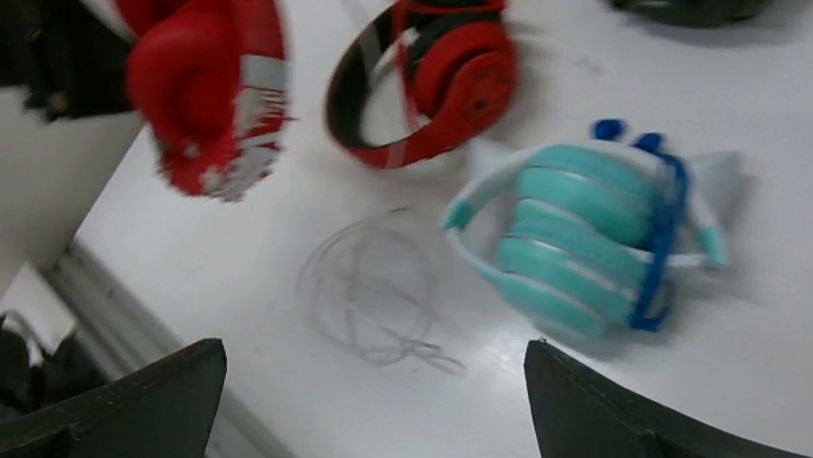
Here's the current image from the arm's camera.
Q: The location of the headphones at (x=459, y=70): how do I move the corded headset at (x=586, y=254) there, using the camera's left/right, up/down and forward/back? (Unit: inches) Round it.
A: 2 inches to the left, then 5 inches up, then 3 inches forward
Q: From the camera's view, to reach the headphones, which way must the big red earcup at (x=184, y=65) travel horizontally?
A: Right
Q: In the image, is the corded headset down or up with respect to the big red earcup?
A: Down
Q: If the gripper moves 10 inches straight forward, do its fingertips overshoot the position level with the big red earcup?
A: Yes
